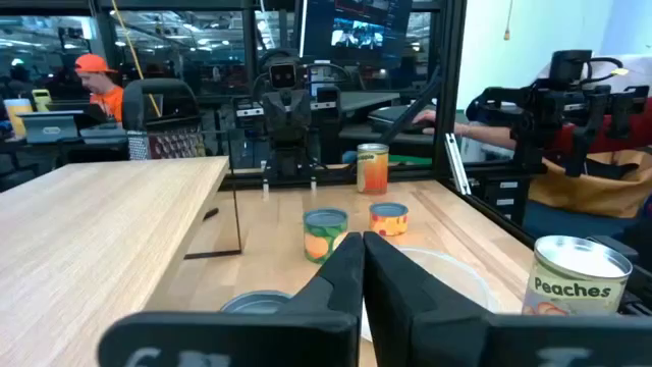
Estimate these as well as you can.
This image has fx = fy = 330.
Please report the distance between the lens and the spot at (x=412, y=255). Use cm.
39.5 cm
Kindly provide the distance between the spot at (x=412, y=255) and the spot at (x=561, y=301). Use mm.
156 mm
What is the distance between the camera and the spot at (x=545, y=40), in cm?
262.6 cm
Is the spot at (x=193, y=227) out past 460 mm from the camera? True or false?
false
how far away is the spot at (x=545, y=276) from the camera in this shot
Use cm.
27.8 cm
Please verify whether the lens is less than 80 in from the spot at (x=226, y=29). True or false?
false
